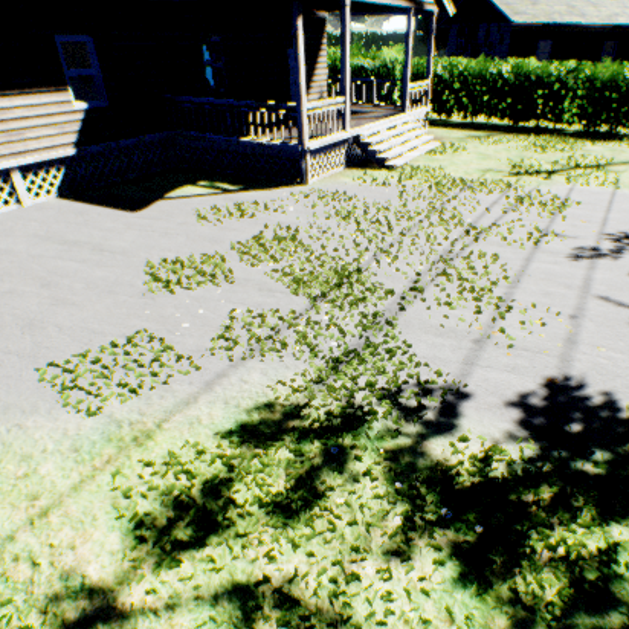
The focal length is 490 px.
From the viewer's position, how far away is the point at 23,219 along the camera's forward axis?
1226 centimetres

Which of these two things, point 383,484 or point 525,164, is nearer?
point 383,484

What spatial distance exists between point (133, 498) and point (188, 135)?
1334 cm

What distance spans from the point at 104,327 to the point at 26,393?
1.58 m

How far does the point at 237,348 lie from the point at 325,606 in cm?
389

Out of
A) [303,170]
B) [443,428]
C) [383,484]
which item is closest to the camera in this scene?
[383,484]

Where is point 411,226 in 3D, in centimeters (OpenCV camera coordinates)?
(224, -195, 1101)

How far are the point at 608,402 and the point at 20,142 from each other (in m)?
13.6

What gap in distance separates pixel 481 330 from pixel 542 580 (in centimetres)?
397

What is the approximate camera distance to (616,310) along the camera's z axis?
7.32 meters

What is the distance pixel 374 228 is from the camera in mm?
11013

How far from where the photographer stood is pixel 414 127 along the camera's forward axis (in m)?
18.7

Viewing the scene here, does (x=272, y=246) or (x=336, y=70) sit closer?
(x=272, y=246)

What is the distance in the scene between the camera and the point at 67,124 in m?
13.6

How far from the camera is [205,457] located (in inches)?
198

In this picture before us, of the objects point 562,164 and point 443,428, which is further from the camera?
point 562,164

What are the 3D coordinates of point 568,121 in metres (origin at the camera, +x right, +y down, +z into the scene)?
(11.80, -8.86, 22.07)

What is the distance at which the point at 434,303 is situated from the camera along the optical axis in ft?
25.6

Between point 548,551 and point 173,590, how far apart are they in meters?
3.04

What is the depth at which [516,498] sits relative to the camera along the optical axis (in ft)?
14.0

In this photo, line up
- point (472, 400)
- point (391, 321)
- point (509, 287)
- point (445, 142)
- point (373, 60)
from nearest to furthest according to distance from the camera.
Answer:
point (472, 400) → point (391, 321) → point (509, 287) → point (445, 142) → point (373, 60)

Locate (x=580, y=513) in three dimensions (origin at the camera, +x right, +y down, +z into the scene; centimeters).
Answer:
(241, 180, 404)

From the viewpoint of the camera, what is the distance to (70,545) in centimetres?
422
